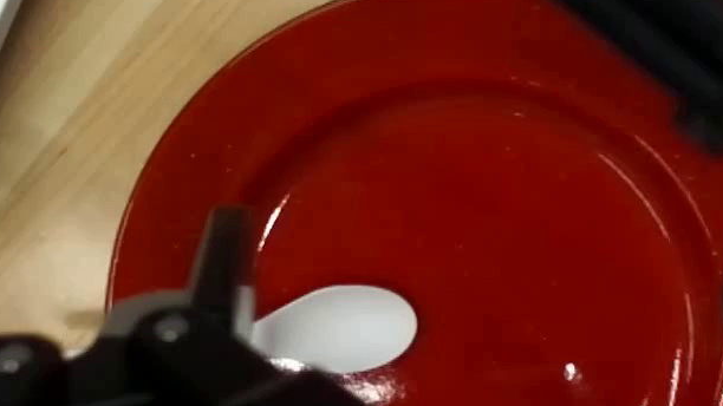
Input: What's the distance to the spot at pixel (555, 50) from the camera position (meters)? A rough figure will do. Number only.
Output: 0.30
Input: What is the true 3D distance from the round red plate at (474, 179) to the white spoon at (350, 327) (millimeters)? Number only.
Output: 72
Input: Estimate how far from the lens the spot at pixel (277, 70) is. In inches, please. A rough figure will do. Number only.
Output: 12
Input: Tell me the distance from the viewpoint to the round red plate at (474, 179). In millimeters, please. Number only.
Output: 325
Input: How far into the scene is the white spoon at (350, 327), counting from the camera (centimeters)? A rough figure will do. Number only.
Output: 33
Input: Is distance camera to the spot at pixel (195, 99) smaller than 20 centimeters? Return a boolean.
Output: false
